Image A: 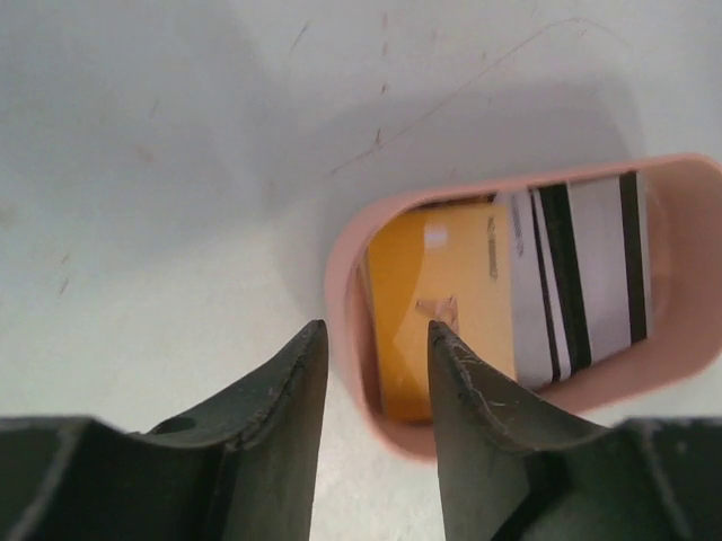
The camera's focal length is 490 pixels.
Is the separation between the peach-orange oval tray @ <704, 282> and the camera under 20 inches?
yes

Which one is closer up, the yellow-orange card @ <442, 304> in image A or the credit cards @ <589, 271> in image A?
yellow-orange card

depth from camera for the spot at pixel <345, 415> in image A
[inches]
8.0

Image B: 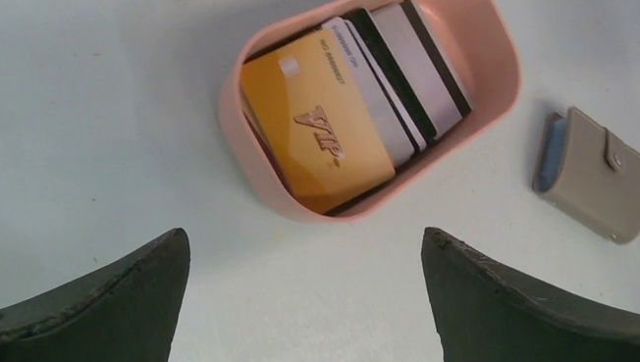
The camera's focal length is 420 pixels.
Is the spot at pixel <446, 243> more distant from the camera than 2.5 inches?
yes

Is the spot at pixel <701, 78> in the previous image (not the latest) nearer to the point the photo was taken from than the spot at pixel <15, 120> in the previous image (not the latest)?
no

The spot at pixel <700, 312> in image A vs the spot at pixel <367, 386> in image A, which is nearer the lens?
spot at pixel <367, 386> in image A

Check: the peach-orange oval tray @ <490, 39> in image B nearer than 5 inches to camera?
no

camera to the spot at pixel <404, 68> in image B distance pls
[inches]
10.4

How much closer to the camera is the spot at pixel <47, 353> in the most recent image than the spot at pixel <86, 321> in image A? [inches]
4.0

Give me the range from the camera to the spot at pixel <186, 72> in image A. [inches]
6.6

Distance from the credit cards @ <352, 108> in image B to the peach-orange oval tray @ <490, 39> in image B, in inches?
4.8

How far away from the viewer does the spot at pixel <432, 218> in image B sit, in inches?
11.0

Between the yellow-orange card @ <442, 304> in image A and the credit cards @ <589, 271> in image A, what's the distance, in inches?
3.7

